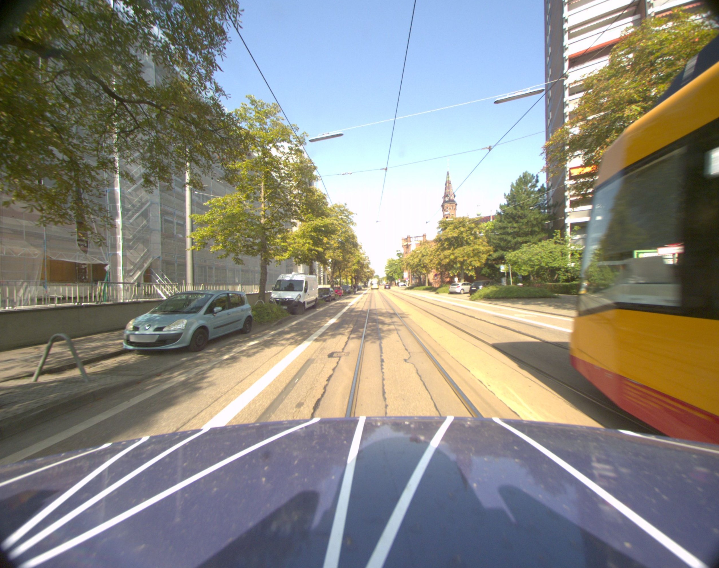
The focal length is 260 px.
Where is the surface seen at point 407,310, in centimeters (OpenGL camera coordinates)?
(280, -156, -1500)

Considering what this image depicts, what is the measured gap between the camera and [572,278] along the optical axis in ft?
78.7

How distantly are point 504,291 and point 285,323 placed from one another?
16.6m

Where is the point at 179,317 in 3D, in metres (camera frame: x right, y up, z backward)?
(-4.66, -0.87, -6.77)

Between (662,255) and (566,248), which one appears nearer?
(662,255)

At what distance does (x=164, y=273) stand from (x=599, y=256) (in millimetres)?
40283

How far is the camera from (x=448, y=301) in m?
21.0

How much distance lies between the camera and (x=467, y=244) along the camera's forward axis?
119 feet

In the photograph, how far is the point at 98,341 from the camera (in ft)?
26.7

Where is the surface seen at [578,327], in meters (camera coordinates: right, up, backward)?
(7.49, -1.48, -8.74)

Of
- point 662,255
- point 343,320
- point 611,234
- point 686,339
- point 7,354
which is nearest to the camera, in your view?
point 686,339

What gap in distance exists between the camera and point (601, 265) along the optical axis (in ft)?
80.8

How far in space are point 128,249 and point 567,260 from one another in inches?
1315

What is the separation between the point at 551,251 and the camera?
23.3 meters

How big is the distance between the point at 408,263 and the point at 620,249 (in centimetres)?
3783

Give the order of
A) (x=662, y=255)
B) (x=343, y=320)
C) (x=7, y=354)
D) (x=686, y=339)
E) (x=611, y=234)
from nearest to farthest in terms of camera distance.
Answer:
1. (x=686, y=339)
2. (x=7, y=354)
3. (x=662, y=255)
4. (x=343, y=320)
5. (x=611, y=234)

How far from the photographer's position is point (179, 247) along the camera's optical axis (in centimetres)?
2484

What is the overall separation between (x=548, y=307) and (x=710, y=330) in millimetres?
14689

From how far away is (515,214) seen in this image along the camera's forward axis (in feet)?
102

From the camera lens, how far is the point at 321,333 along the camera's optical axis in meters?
9.04

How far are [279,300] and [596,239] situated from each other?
29.9m

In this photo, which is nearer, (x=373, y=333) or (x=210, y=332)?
(x=210, y=332)
